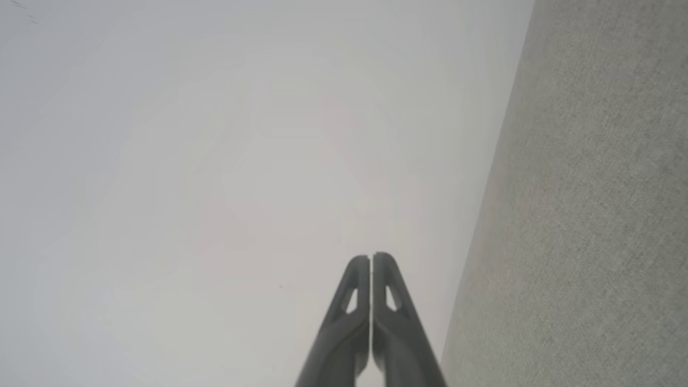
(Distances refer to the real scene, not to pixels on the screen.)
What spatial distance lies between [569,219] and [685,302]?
0.093 meters

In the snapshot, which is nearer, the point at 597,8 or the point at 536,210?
the point at 597,8

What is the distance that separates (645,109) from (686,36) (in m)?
0.036

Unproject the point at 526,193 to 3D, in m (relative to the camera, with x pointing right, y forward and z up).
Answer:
(0.158, 0.298, 0.000)

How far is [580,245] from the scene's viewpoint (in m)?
0.214

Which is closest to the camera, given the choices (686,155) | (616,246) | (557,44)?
(686,155)

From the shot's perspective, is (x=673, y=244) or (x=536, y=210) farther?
(x=536, y=210)

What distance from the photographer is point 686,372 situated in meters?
0.137

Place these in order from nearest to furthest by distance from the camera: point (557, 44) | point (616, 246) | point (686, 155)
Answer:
point (686, 155), point (616, 246), point (557, 44)

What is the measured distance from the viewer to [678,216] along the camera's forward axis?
0.145 metres

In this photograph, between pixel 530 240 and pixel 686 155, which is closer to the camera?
pixel 686 155

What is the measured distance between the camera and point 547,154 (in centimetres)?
26.3

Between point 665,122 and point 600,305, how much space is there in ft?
0.344

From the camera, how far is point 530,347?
0.890 ft

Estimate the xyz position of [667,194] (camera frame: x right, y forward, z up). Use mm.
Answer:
(148, 150, -1)

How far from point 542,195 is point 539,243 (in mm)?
38

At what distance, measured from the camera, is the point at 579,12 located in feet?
0.763

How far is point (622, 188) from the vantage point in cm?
18.0

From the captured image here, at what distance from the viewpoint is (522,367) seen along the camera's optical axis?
0.927ft

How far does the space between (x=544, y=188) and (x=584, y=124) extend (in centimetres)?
6.3

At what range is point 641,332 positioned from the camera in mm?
162

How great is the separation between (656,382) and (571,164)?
0.134m

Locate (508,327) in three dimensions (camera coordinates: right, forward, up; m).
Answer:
(0.152, 0.316, -0.124)
